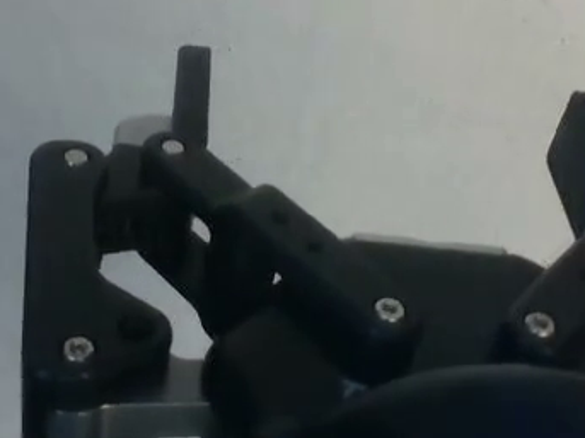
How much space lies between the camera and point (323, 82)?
0.483 m

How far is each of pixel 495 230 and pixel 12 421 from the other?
0.306 m

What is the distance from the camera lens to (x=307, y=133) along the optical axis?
499mm

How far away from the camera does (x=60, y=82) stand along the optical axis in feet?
1.576

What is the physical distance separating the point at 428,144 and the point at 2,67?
204mm

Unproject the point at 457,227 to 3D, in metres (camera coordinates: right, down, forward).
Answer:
(0.085, 0.004, 0.536)

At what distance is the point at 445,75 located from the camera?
0.483 meters

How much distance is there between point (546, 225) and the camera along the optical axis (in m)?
0.537

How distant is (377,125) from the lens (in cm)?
49.8

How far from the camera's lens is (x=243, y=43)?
470 mm

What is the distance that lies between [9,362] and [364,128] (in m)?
0.249

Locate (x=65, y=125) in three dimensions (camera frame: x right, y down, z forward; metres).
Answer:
(-0.109, -0.045, 0.494)

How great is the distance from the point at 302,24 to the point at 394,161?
0.284 feet

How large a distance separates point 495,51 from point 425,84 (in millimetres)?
34

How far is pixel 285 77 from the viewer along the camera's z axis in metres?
0.481

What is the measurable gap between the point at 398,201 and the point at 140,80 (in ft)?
0.468

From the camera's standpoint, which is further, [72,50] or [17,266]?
[17,266]

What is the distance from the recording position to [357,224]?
0.532 m

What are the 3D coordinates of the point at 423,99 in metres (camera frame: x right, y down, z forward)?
(0.062, -0.056, 0.490)
